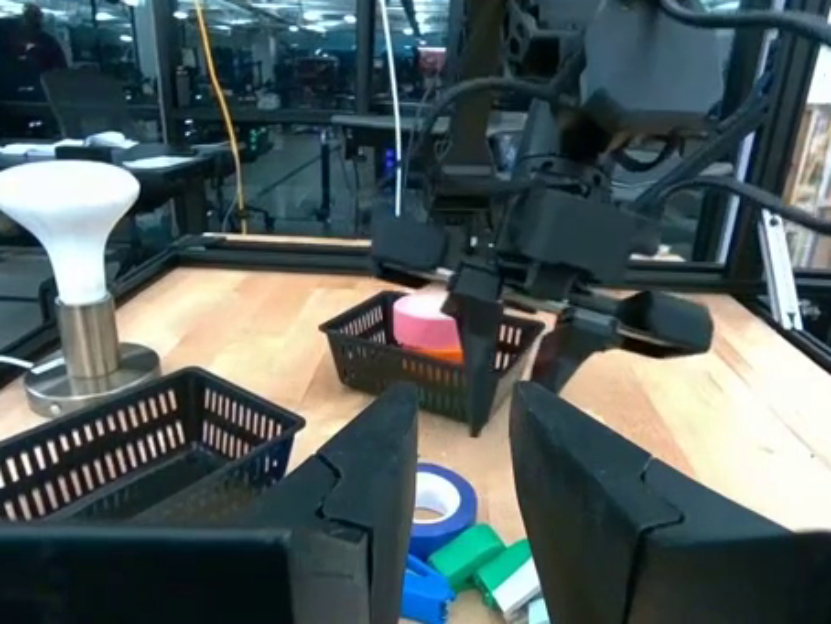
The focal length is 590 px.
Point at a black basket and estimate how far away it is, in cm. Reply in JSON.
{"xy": [171, 452], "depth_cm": 39.2}
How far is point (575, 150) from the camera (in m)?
0.313
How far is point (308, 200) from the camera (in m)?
3.635
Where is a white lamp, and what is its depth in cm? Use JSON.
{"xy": [64, 198], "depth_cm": 39.7}
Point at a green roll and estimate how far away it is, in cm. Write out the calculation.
Pixel: (476, 546)
Endpoints: (443, 575), (493, 529)
Span in the image = √((493 - 443)² + (575 - 529)²) = 68 px
Real span ≈ 3.6 cm
Distance = focal length × real span / span in the image = 590 × 3.6 / 68 = 31.2 cm
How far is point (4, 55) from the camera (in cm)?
325.0
